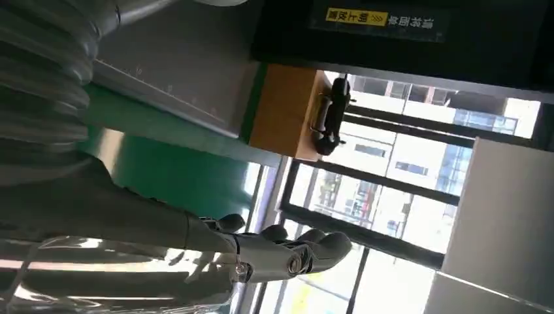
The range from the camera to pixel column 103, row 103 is 301 millimetres.
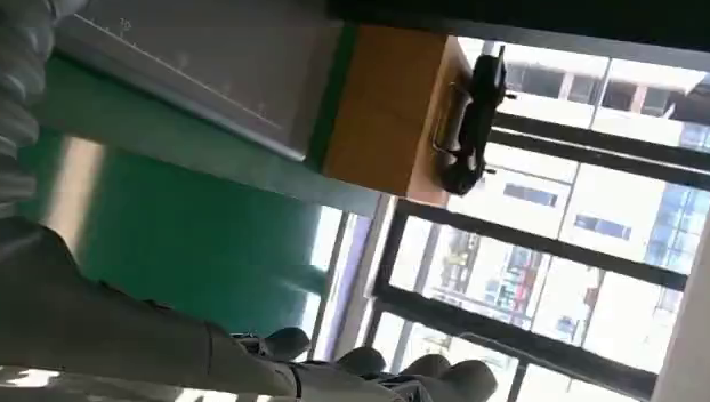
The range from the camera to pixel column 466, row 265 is 2875 millimetres.
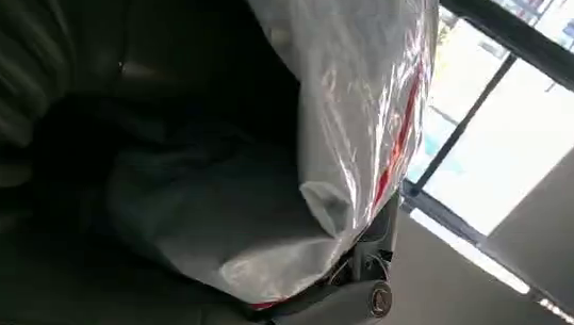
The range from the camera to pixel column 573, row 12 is 2325 millimetres.
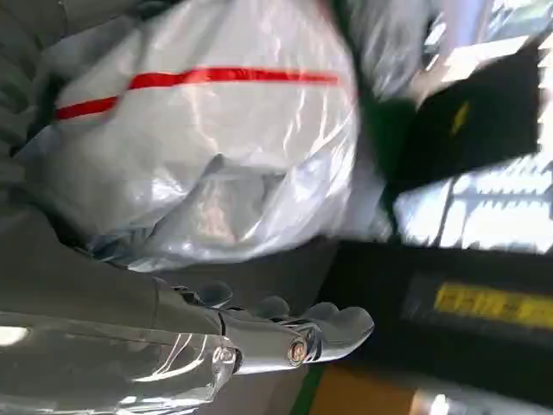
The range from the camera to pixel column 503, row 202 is 1885 millimetres.
